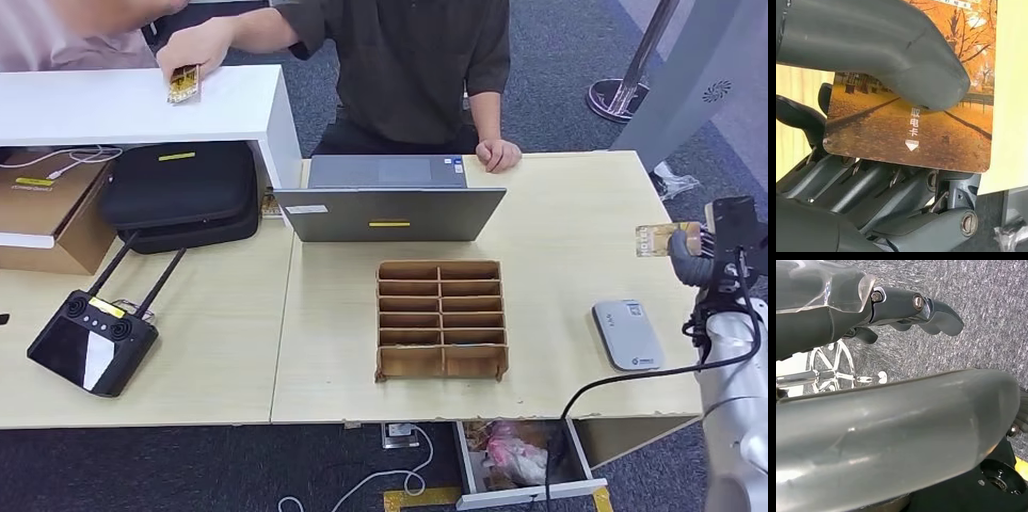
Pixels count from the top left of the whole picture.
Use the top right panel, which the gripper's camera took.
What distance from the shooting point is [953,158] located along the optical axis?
125 mm

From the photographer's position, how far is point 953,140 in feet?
0.413

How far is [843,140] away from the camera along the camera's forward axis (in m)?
0.120

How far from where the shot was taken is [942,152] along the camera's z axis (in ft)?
0.407

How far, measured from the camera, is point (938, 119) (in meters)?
0.126
